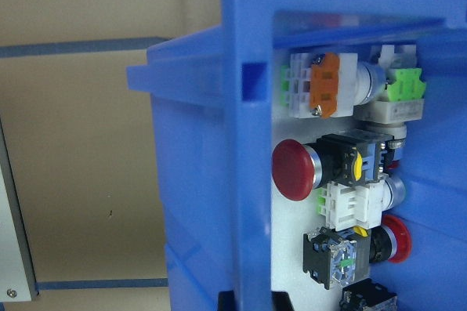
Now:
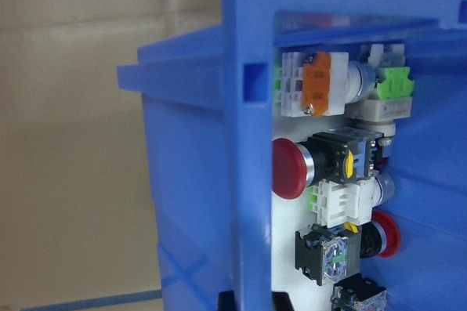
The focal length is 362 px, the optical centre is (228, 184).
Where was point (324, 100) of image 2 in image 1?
moved
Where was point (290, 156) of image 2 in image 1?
moved
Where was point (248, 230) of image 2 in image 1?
moved
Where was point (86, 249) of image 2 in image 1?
out of view
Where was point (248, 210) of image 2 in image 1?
moved
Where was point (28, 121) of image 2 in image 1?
out of view
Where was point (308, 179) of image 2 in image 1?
moved
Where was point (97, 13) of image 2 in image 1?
out of view
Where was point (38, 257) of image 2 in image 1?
out of view
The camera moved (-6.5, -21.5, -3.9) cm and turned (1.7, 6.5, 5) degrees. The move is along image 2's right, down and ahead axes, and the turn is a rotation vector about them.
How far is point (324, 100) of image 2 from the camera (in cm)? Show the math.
Same point in image 1: it moved, so can't triangulate
Depth by eye ≈ 22.3 cm
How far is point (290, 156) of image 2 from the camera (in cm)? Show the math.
Same point in image 1: it moved, so can't triangulate
Depth by eye ≈ 23.6 cm
